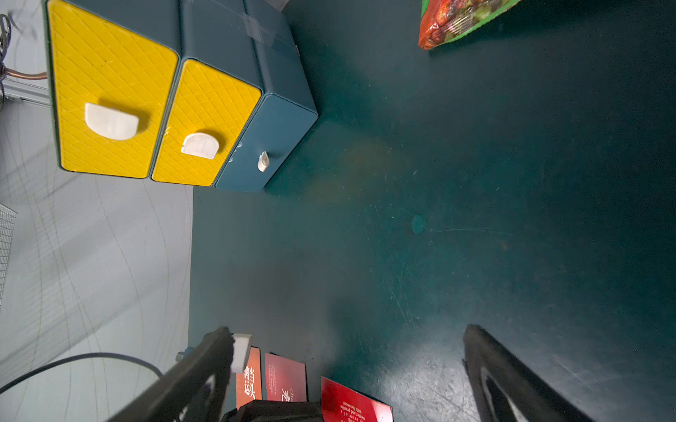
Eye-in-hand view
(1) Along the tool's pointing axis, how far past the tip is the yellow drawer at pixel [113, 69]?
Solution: 14.5 centimetres
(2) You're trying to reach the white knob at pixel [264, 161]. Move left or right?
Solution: left
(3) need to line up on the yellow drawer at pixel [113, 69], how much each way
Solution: left by 17.9 centimetres, then up by 9.6 centimetres
